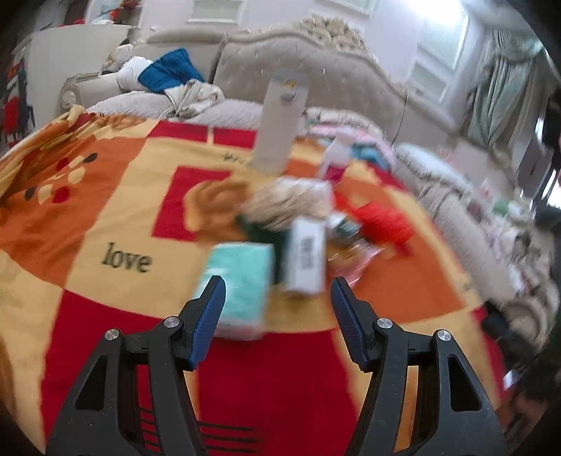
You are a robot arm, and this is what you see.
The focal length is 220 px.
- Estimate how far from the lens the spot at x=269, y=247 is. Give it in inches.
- about 7.4 inches
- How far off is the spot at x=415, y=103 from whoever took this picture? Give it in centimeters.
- about 134.1 centimeters
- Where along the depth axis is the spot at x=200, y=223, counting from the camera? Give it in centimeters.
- about 23.1 centimeters
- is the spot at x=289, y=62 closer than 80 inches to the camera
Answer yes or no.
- yes
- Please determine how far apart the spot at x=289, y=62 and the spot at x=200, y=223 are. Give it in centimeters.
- about 145.8 centimeters
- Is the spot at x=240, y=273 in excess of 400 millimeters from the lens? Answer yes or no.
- no
